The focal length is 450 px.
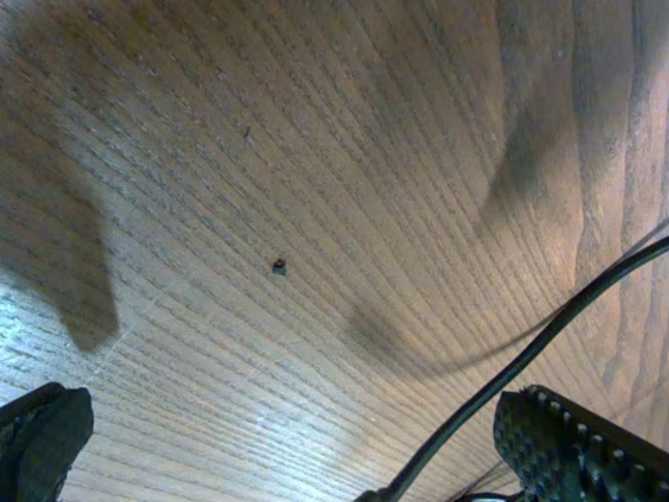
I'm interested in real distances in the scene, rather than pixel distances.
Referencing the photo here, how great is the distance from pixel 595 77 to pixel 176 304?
0.114 m

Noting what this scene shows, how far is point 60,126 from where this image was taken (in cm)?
7.1

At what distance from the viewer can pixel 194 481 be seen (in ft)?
0.488

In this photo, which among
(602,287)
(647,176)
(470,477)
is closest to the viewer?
(647,176)

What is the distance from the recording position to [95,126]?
73mm

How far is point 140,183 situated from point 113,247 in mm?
15

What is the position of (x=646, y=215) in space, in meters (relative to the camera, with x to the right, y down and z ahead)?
(0.105, -0.012, 0.162)

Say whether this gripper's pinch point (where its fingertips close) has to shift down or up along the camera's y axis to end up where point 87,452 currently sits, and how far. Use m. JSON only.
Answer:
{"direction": "down", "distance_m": 0.022}

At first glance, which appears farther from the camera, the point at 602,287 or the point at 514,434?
the point at 602,287

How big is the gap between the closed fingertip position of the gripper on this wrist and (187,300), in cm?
3.4

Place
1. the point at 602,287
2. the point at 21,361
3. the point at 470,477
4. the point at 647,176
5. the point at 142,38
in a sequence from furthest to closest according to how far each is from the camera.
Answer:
the point at 470,477
the point at 602,287
the point at 647,176
the point at 21,361
the point at 142,38

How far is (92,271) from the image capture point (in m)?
0.089

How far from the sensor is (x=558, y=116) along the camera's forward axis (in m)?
0.117

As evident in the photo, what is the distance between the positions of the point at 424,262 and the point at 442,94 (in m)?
0.048

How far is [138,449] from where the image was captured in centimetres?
12.7

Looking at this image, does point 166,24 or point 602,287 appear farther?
point 602,287

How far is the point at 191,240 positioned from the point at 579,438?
80 millimetres

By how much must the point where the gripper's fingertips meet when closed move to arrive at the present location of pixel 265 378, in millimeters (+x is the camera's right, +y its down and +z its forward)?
(-11, 4, 37)

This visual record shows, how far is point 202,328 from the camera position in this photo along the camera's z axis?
110 mm

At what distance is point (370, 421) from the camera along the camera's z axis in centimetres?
17.1

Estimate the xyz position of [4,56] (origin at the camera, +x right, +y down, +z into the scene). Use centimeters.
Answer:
(-4.9, -2.9, 6.2)

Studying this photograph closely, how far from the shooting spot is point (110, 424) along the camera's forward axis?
0.382 feet

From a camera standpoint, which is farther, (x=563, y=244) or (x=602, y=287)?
(x=602, y=287)

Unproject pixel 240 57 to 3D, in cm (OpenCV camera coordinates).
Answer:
(-1.6, -3.3, 7.7)

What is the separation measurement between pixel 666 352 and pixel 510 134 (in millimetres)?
207

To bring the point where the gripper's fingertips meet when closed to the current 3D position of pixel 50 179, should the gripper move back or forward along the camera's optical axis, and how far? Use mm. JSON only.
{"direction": "back", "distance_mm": 20}
